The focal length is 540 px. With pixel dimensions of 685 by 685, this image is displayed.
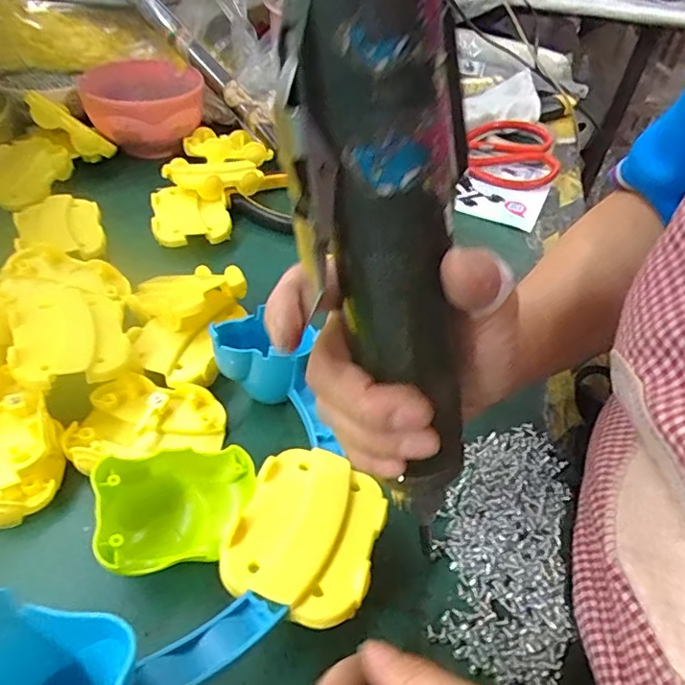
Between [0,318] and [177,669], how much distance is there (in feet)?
0.78

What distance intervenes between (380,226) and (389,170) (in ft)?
0.05

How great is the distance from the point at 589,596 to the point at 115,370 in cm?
27.0

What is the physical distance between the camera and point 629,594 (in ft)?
0.69

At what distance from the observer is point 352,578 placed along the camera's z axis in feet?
0.74

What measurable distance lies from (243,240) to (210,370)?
164mm

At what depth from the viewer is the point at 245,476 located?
0.954 feet

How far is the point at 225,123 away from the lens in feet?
2.05

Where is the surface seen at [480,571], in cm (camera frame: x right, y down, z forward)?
(7.2, 11.9, 28.0)

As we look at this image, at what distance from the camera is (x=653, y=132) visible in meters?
0.30

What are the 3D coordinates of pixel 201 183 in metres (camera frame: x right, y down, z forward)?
(-0.122, -0.138, 0.466)

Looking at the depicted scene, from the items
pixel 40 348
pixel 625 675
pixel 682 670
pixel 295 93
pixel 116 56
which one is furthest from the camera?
pixel 116 56

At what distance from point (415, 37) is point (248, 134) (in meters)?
0.46

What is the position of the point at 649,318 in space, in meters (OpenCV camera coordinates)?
(0.113, -0.009, 0.197)

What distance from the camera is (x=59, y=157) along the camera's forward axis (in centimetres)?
48.0

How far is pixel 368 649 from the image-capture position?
212mm

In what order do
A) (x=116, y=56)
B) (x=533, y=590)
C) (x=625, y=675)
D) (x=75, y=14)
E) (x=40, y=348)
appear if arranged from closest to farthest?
(x=625, y=675)
(x=533, y=590)
(x=40, y=348)
(x=75, y=14)
(x=116, y=56)

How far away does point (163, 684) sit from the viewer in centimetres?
18.1

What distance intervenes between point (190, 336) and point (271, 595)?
0.19 metres

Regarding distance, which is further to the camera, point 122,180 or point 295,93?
point 122,180

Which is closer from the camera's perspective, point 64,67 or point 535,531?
point 535,531

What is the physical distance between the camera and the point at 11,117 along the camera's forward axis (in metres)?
0.49
